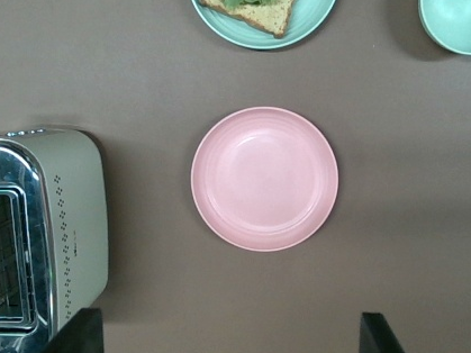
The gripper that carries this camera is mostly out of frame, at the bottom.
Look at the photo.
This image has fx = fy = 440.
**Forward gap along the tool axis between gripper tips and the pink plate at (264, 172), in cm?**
~43.9 cm

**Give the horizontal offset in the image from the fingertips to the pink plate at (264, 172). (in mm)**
right 16 mm

